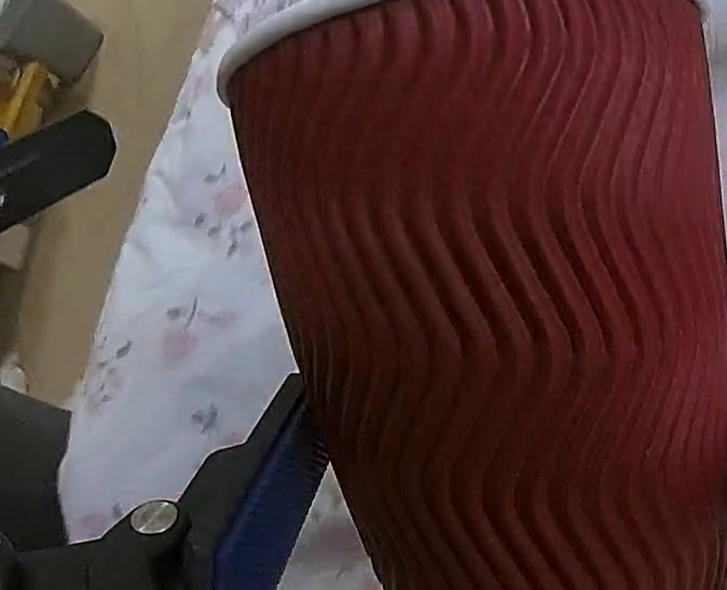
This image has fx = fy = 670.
Operator: What depth would a depth sensor at the camera report for the red ripple-walled cup at (501, 316) in centimetres? Answer in a sentence.
Robot: The picture puts the red ripple-walled cup at (501, 316) at a depth of 7.9 centimetres.
Operator: How far off is the red ripple-walled cup at (501, 316) from the spot at pixel (254, 521) in centimetres? Answer in a sentence.
Robot: Going straight from the spot at pixel (254, 521) to the red ripple-walled cup at (501, 316) covers 4.5 centimetres.
Operator: is the spot at pixel (463, 367) closer than 10 centimetres to the camera
Yes or no?
Robot: yes
Operator: Which is at a greater distance from the camera, the spot at pixel (58, 16) or the spot at pixel (254, 521)? Answer in a sentence.
Robot: Between the spot at pixel (254, 521) and the spot at pixel (58, 16), the one that lies farther from the camera is the spot at pixel (58, 16).
Operator: Now find how far the spot at pixel (664, 155) is from the spot at pixel (58, 16). (Unit: centimetres) Answer in a sentence.
Robot: The spot at pixel (58, 16) and the spot at pixel (664, 155) are 165.4 centimetres apart.
Operator: Could you estimate how far the spot at pixel (302, 142) is from the camera in centimetres? Answer in a sentence.
Robot: Seen from the camera, the spot at pixel (302, 142) lies at a depth of 8.7 centimetres.
